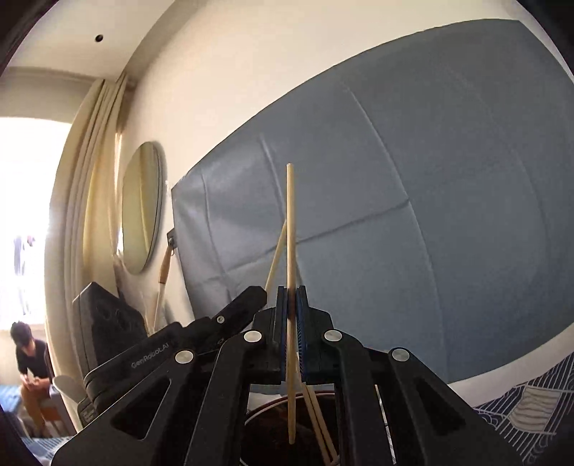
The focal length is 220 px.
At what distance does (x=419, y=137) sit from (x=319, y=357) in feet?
1.073

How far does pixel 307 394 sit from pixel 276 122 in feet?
1.461

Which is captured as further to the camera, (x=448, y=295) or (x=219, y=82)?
(x=219, y=82)

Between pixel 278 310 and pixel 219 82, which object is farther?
pixel 219 82

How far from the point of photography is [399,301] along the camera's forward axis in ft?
0.910

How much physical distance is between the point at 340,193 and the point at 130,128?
1386 millimetres

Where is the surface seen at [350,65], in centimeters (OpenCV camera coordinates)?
(12.1, -32.6, 31.0)

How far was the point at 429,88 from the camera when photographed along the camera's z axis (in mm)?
238

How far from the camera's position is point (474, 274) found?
8.52 inches

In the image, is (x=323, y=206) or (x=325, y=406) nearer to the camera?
(x=325, y=406)

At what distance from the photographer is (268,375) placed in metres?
0.064

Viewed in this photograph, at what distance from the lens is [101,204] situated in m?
0.897

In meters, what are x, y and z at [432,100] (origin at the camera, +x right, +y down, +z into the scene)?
(0.228, -0.215, 0.239)

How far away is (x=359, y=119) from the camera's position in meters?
0.310

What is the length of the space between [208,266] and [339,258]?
0.325 meters

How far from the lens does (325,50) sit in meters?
0.337

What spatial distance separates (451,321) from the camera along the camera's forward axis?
231 millimetres

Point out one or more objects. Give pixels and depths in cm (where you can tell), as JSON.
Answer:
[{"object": "round mirror", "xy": [142, 208]}, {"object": "seated person", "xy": [31, 362]}, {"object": "upright chopstick", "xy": [291, 222]}, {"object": "dark round container", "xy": [266, 427], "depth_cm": 13.3}]
